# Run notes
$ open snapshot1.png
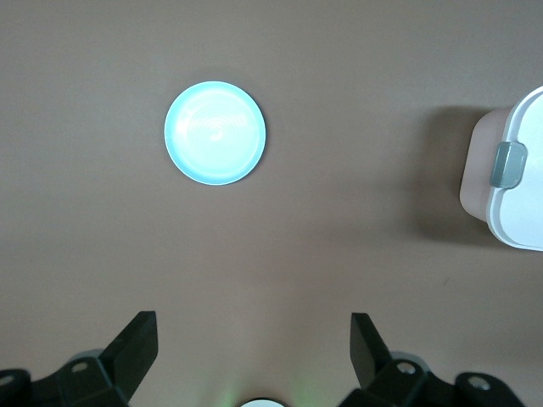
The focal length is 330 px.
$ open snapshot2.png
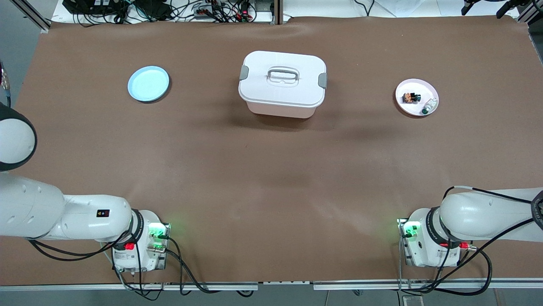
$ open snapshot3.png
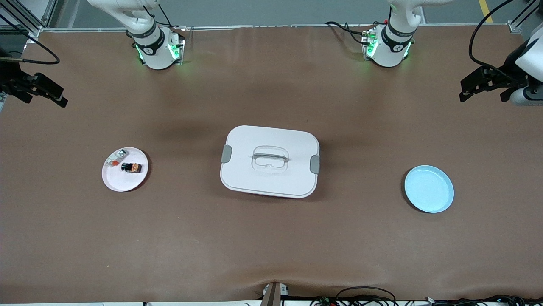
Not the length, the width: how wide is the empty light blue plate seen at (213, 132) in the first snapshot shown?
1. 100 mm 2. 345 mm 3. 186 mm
3.
